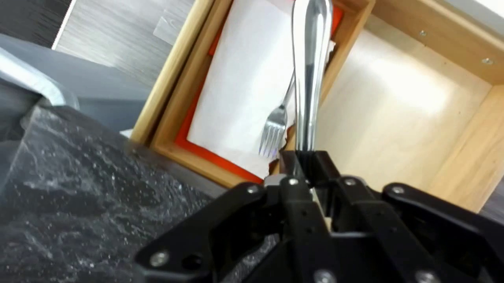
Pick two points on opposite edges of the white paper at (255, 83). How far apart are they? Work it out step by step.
Physical size ≈ 10.0 cm
Edges: (208, 72), (286, 91)
Size in the image = √((286 − 208)² + (91 − 72)²) = 80 px
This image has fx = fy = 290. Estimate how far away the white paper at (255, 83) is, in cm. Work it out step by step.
Depth = focal length × physical size ÷ size in the image = 290 × 10.0 ÷ 80 = 36.2 cm
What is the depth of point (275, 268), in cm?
8.3
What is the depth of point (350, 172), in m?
0.398
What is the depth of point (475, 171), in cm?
34.2
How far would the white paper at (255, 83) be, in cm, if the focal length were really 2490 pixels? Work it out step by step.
Depth = focal length × physical size ÷ size in the image = 2490 × 10.0 ÷ 80 = 311.2 cm
